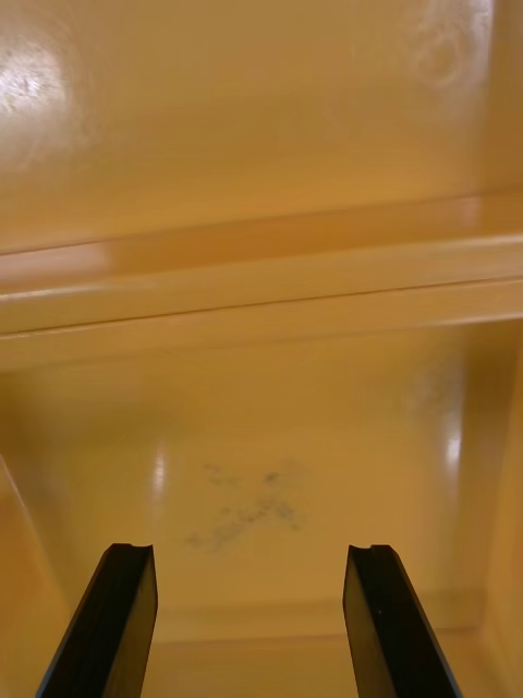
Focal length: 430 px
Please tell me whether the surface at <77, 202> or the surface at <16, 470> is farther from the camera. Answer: That's the surface at <16, 470>.
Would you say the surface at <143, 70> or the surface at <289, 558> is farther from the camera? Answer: The surface at <289, 558> is further.
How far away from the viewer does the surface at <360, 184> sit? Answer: Roughly 18.9 cm from the viewpoint.
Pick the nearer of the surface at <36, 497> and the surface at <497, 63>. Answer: The surface at <497, 63> is the nearer one.
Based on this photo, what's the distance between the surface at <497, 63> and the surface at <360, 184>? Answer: It's about 6.8 cm.
